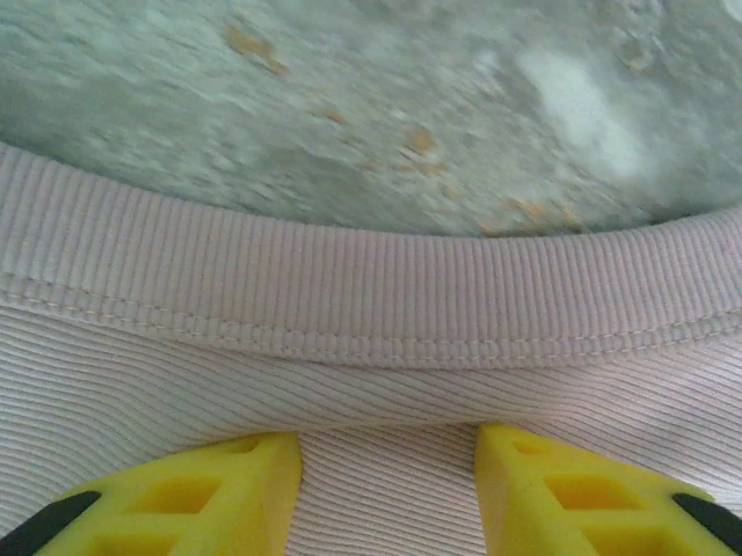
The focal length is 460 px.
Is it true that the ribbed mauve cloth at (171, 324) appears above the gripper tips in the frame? Yes.
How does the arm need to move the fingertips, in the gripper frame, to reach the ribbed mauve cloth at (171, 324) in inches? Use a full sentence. Along the gripper's own axes, the ribbed mauve cloth is offset from the fingertips by 1.4 inches left, 1.3 inches up and 0.2 inches back.
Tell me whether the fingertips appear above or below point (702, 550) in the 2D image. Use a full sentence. The fingertips appear above point (702, 550) in the 2D image.
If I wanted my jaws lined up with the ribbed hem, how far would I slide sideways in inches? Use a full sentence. Taken left-right from the claw, the ribbed hem is located 1.8 inches left.
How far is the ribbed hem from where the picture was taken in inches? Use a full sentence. The camera sees the ribbed hem at a depth of 2.9 inches.
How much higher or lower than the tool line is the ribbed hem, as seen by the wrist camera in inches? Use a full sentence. In the gripper's frame, the ribbed hem sits relative to its pointing line, up or down, at 1.7 inches up.
